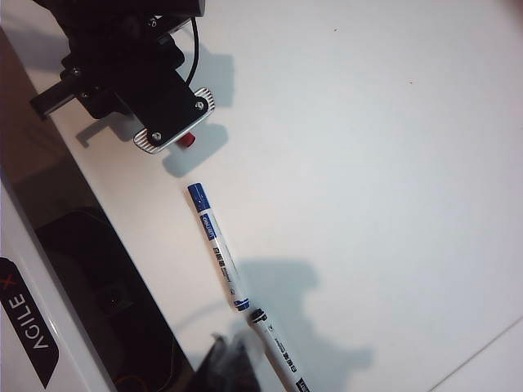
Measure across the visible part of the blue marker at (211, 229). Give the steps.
True size: about 14.4 cm
Edges: (193, 184), (243, 309)
Size in pixels = sqrt((243 - 193)^2 + (309 - 184)^2) = 135 px
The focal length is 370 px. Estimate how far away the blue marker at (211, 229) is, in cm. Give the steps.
Depth = focal length * true size / size in pixels = 370 * 14.4 / 135 = 39.5 cm
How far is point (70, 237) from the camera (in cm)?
96.6
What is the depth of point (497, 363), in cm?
42.5
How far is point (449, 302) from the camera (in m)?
0.431
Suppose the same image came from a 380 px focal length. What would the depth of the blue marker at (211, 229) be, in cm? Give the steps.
Depth = focal length * true size / size in pixels = 380 * 14.4 / 135 = 40.5 cm
